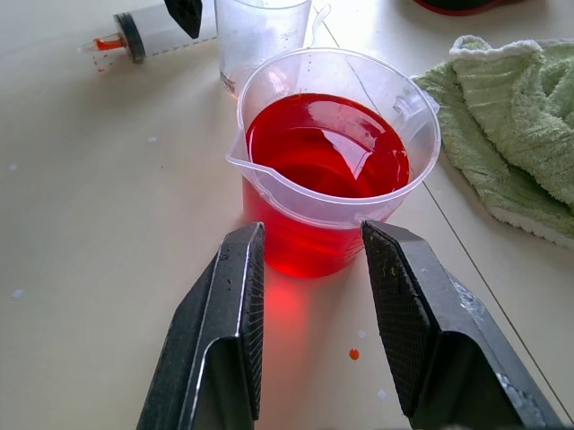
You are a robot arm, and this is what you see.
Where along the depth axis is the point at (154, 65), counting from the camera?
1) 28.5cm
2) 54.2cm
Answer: 1)
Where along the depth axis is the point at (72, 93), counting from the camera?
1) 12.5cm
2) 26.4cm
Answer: 2)
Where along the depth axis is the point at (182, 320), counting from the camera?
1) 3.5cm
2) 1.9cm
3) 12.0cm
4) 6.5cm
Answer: 4)
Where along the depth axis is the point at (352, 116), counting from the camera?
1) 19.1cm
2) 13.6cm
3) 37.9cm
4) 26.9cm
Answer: 1)
